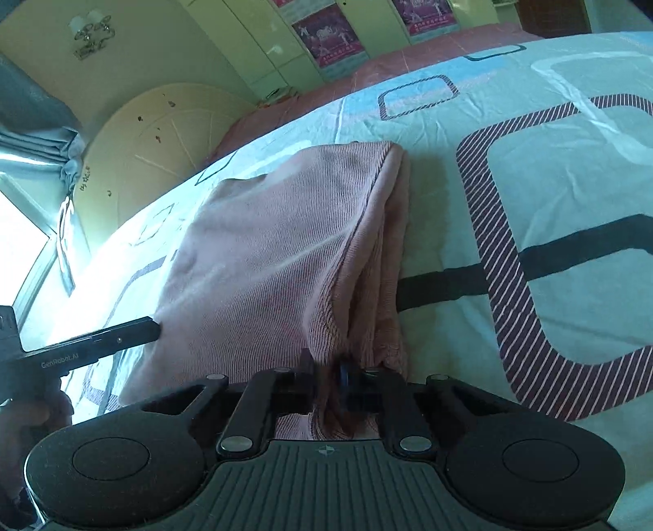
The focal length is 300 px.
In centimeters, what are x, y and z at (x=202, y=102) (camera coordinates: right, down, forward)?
(-81.9, -117.7, 162.9)

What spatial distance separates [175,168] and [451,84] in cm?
151.9

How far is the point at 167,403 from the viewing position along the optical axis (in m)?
0.071

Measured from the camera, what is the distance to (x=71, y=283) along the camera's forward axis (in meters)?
0.915

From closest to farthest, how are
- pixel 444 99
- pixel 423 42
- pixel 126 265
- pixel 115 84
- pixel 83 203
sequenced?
1. pixel 444 99
2. pixel 126 265
3. pixel 83 203
4. pixel 115 84
5. pixel 423 42

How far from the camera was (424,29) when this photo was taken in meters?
1.572

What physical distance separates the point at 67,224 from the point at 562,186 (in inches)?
55.77

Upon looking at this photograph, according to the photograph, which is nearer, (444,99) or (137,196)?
(444,99)

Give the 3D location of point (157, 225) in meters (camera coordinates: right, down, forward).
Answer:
(-0.364, -0.122, 0.576)

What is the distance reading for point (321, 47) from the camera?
72.49 inches

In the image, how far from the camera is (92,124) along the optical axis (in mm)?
1019

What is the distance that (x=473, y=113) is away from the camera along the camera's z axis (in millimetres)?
256

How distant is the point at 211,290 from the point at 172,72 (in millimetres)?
2073

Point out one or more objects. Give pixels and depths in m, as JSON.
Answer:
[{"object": "garment", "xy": [260, 253], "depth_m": 0.213}]

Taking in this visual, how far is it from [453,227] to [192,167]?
1.691m

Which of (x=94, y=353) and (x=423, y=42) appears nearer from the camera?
(x=94, y=353)

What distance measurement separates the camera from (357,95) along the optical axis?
0.428m

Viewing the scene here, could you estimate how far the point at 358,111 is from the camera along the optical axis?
386 mm
